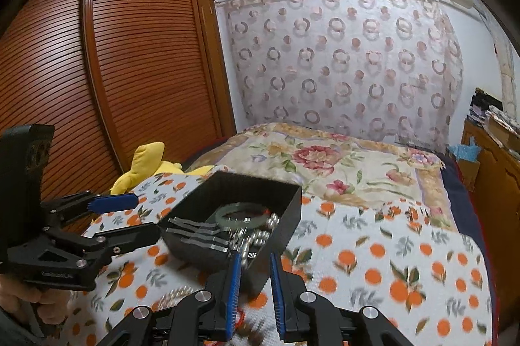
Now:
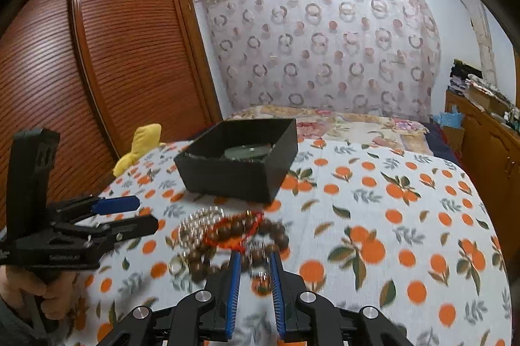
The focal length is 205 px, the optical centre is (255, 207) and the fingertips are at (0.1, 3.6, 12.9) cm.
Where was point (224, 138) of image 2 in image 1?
[219, 192]
